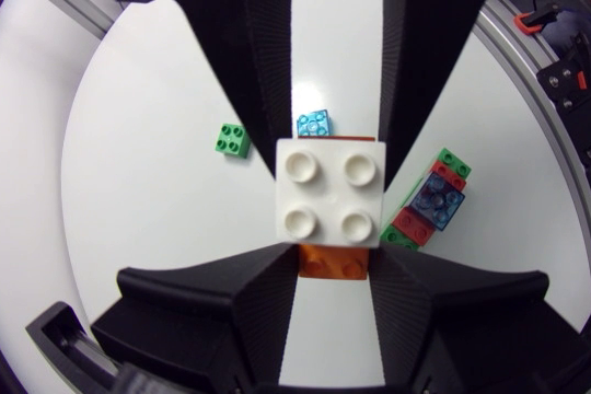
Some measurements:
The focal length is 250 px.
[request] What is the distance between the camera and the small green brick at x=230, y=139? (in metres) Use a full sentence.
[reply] The camera sees the small green brick at x=230, y=139 at a depth of 0.245 metres.
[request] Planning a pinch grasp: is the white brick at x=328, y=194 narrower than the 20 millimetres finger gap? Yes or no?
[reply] No
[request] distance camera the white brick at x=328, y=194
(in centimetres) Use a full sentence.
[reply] Along the camera's viewing axis, the white brick at x=328, y=194 is 7.1 centimetres out.
